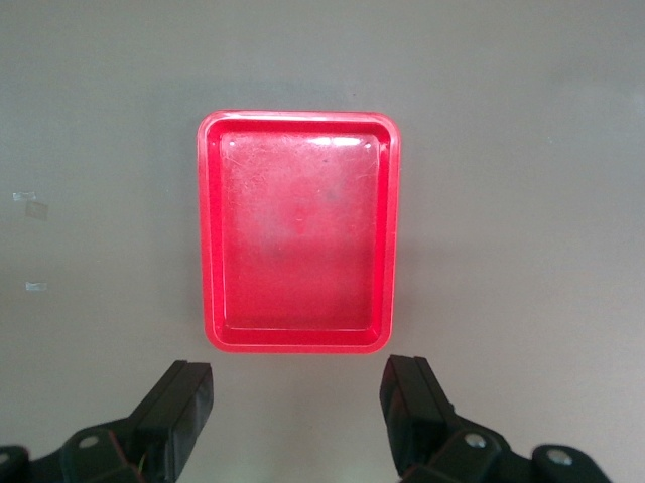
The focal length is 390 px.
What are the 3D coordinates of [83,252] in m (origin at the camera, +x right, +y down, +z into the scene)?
(-0.350, 0.013, 0.560)

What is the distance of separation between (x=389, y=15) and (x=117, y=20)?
1.165 feet

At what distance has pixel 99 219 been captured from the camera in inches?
21.70

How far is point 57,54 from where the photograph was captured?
511 millimetres

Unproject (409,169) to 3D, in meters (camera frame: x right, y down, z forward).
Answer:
(0.117, -0.102, 0.541)

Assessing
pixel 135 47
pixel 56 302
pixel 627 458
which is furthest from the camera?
pixel 627 458

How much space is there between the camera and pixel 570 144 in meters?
0.54

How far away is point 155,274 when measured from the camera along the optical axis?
56.6 cm

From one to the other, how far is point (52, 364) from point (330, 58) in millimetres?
608

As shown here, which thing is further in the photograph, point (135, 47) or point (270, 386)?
point (270, 386)

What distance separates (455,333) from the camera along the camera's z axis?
58.5 cm

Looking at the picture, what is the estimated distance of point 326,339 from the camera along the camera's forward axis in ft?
1.85

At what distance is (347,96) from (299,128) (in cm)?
7.7

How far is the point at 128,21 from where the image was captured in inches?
19.86

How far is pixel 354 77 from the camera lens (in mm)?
519

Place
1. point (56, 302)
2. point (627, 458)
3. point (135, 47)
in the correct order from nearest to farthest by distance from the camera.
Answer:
point (135, 47)
point (56, 302)
point (627, 458)

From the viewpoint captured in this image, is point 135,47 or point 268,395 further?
point 268,395

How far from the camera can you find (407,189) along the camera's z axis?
1.791 ft

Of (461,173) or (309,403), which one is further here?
(309,403)

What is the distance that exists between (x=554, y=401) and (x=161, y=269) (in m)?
0.64

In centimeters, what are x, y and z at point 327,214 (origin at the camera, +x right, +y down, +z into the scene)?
(0.3, -4.0, 55.0)

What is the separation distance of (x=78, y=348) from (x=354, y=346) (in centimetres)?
41.7

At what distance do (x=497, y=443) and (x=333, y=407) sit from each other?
1.679 ft
